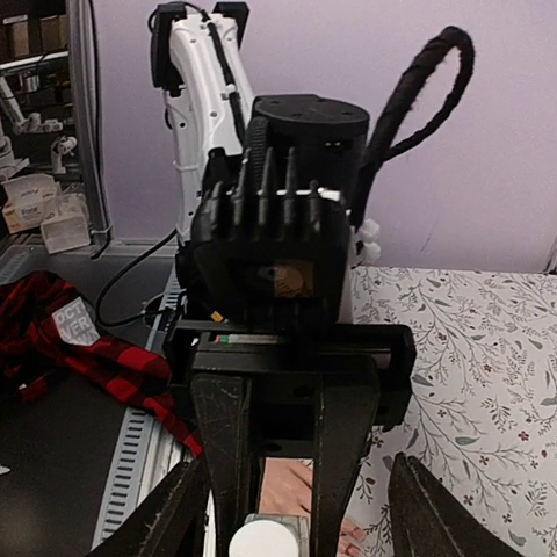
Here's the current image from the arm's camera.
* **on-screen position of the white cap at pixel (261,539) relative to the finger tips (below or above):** below
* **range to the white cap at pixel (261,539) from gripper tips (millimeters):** 22
